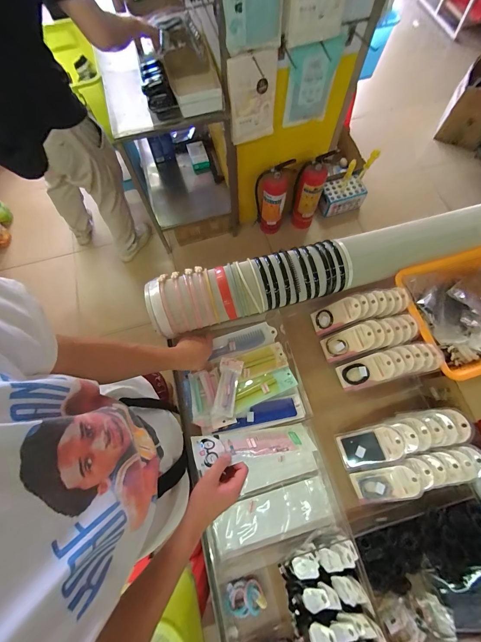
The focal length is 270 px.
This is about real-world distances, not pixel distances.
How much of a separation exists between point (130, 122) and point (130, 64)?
0.30 metres

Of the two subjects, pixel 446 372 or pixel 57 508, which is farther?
pixel 446 372

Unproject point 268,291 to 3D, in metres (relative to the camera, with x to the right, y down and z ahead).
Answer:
(0.072, -0.076, 0.700)

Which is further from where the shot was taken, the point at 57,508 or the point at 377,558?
the point at 377,558

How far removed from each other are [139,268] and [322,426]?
1699mm

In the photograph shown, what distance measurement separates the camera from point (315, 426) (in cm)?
72.0

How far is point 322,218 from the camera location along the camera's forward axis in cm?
210.9

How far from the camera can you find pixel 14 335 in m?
0.29

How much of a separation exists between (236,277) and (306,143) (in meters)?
1.17

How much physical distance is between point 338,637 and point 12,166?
1700mm

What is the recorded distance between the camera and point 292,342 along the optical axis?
79.6 centimetres

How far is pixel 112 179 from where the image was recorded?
1279 millimetres

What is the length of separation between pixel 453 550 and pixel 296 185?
5.347 ft

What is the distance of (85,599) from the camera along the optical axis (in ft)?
0.71

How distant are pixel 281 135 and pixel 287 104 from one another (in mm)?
153

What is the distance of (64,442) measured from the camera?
10.16 inches

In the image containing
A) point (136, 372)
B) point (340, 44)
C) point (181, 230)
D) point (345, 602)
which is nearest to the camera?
point (136, 372)

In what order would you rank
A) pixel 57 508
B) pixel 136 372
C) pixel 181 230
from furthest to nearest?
pixel 181 230 > pixel 136 372 > pixel 57 508

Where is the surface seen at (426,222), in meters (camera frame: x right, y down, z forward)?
(0.502, -0.266, 0.741)

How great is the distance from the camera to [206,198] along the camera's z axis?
195.7 centimetres

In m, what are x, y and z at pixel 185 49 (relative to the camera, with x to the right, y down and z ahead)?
(-0.235, -1.166, 1.183)

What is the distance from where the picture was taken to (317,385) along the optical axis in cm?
74.8
